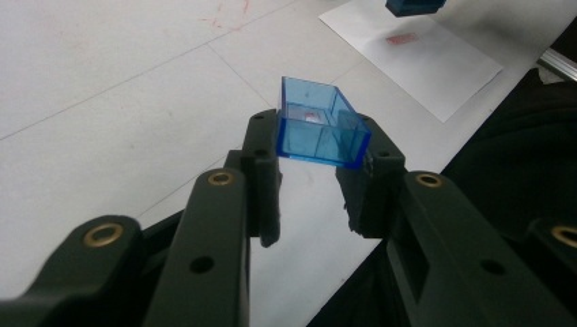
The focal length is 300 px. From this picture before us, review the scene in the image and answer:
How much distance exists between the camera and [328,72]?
24.6 cm

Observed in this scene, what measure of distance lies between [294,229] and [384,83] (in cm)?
15.0

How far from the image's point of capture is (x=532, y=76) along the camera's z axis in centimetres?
30.4

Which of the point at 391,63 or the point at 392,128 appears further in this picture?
the point at 391,63

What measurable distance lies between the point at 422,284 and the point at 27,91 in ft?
0.83

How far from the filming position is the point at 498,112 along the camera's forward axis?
0.858 feet

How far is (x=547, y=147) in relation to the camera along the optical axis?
8.80 inches

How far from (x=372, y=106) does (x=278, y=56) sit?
0.288 feet

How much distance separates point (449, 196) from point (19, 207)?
210 millimetres

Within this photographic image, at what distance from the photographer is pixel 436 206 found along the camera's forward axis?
0.07 metres

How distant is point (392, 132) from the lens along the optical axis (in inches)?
8.93

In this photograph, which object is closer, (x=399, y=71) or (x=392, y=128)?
(x=392, y=128)

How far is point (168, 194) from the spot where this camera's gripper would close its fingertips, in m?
0.11

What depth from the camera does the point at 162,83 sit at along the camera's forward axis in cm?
21.6

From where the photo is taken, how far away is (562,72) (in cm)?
129.0

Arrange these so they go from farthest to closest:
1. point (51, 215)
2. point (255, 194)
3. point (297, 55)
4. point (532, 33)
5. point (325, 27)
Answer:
1. point (532, 33)
2. point (325, 27)
3. point (297, 55)
4. point (51, 215)
5. point (255, 194)

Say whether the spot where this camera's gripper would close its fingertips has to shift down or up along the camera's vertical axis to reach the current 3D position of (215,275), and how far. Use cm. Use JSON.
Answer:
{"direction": "down", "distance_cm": 2.4}

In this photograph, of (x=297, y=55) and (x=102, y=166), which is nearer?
(x=102, y=166)

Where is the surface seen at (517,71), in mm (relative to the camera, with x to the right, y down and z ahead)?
(222, -89, 284)

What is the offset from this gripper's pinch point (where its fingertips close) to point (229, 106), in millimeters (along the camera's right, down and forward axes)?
(-48, -37, 107)

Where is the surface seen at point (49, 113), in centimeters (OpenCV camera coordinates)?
(-15.6, -3.3, 19.1)

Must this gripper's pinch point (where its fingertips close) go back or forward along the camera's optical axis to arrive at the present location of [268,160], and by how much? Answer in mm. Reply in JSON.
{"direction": "back", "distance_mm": 24}

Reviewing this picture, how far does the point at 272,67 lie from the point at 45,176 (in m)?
0.17

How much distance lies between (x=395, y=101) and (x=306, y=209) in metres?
0.12

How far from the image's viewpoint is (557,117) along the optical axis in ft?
0.76

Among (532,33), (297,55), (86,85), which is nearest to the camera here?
(86,85)

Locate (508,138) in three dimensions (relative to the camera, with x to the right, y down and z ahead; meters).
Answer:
(0.179, -0.021, 0.238)
